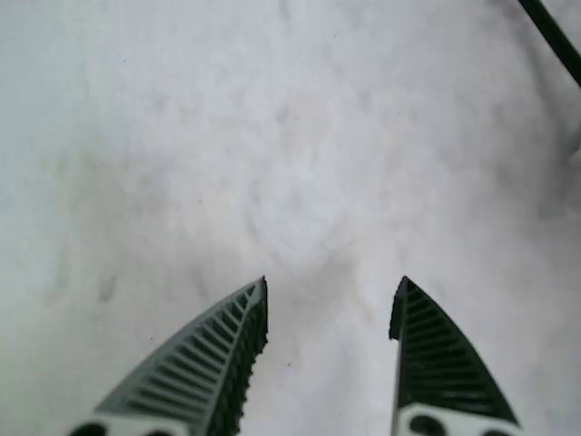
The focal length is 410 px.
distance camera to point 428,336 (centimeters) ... 9.4
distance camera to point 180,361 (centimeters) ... 9.0
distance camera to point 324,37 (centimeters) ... 14.2
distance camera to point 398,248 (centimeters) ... 13.3
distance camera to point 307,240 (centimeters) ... 13.8
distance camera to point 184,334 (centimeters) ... 9.8
